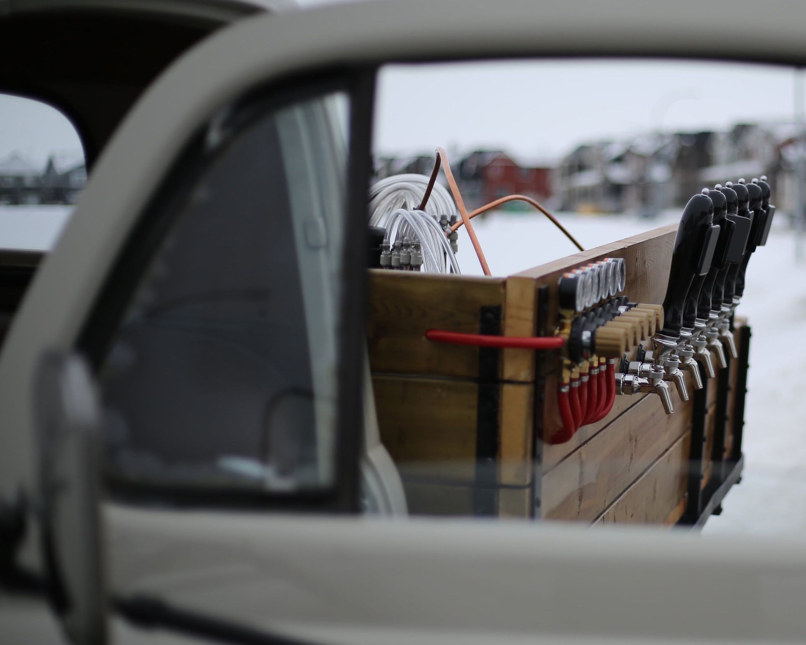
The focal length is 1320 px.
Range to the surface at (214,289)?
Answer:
Depth: 2612 millimeters.
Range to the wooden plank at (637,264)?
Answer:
Depth: 4423 millimeters.
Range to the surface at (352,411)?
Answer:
Depth: 2581 millimeters.
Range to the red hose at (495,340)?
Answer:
Depth: 3333 millimeters.
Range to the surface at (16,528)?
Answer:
Depth: 2518 millimeters.
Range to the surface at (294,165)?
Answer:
Depth: 2675 millimeters.
